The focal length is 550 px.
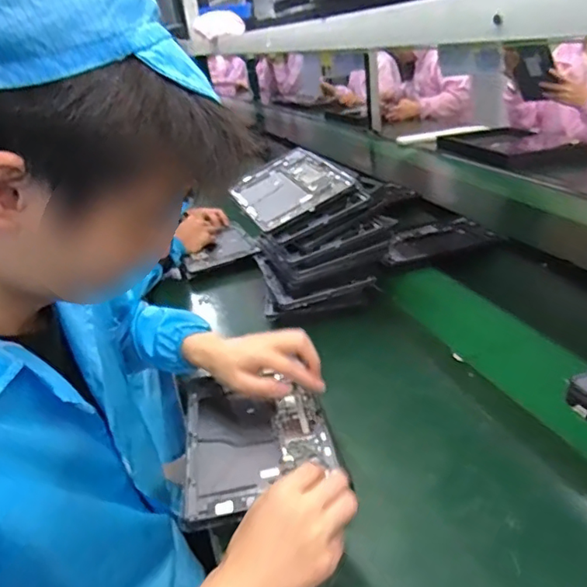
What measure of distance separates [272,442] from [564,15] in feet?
1.743

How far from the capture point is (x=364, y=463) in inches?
23.86

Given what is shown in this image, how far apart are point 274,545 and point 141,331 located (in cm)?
39.8

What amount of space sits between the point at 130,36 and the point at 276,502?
369mm

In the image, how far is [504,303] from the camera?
1.075 metres

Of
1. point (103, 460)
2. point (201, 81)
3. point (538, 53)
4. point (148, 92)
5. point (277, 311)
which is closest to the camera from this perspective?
point (148, 92)

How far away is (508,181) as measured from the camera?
173.9 centimetres

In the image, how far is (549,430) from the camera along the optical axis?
62.4cm

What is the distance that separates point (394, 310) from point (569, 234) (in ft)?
3.794

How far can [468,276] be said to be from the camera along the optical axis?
1.098m

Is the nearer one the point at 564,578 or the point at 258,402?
the point at 564,578

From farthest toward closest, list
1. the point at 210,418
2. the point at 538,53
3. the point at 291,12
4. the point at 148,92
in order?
the point at 538,53 > the point at 291,12 > the point at 210,418 > the point at 148,92

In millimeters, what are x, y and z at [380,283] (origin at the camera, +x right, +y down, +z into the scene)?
(154, -18, 963)

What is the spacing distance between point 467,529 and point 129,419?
39.6 centimetres

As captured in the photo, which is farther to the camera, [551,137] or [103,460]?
[551,137]

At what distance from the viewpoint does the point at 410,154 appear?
2124 mm

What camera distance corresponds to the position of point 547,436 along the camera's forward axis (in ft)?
2.017

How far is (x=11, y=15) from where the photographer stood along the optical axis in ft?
0.975

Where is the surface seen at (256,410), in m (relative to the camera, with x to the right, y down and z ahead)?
(-0.047, 0.149, 0.697)

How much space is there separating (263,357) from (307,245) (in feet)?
0.877

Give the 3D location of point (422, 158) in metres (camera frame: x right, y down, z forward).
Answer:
(0.492, -0.515, 2.090)

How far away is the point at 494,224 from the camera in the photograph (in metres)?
1.940

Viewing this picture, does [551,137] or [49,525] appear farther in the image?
[551,137]
